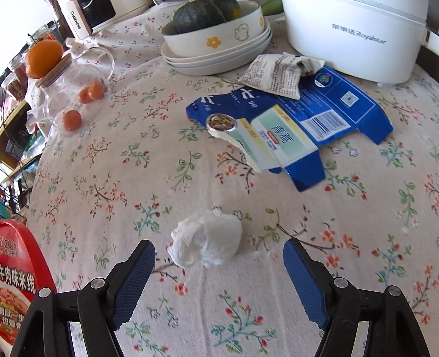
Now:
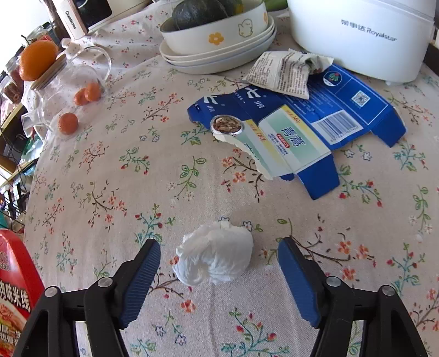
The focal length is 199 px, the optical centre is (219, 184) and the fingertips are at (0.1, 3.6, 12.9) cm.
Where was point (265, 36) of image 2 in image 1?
[260, 39]
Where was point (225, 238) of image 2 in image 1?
[215, 222]
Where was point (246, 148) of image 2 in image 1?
[238, 144]
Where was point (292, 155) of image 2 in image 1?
[281, 150]
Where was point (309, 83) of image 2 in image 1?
[301, 84]
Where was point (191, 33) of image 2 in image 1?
[191, 37]
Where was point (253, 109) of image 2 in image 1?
[246, 108]
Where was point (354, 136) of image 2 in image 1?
[341, 133]
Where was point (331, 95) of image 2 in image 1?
[321, 95]
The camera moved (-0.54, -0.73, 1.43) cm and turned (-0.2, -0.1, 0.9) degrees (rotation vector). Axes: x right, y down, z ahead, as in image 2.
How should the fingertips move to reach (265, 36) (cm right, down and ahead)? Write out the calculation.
Same point in image 1: (260, 39)
Lens distortion: too large to triangulate
Depth by eye ≈ 19.8 cm
Right of the camera ≈ 5.9 cm
Down from the camera ≈ -19.0 cm
From the fingertips = (right, down, depth) - fingertips = (5.9, -19.0, 19.8) - (0.1, 3.6, 12.9) = (5.8, -22.6, 6.9) cm
Is that point where the fingertips would close? no
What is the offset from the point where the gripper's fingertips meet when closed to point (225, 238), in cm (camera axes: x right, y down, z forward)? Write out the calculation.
Same point in image 1: (215, 222)
Lens distortion: small
Corrected for the turn = (215, 222) rotated by (0.2, 0.1, -0.9) degrees = (216, 221)
Parallax in y = 221 - 238 = -17 px
Pixels from centre = 221 - 184 = 37 px
Depth = (focal length × move down - pixels from centre × move ahead) / parallax = (199 × (-0.73) - 37 × 1.43) / (-17) = (-145.27 - 52.91) / (-17) = -198.18 / (-17) = 11.7 cm
Right of the camera = (x - centre x) × depth / focal length = (225 - 219) × 11.7 / 199 = 0.4 cm
Down from the camera = (y - centre y) × depth / focal length = (238 - 184) × 11.7 / 199 = 3.2 cm
From the fingertips = (right, down, depth) - fingertips = (0.4, 3.2, 11.7) - (0.1, 3.6, 12.9) = (0.3, -0.4, -1.2) cm
Is that point where the fingertips would close? yes
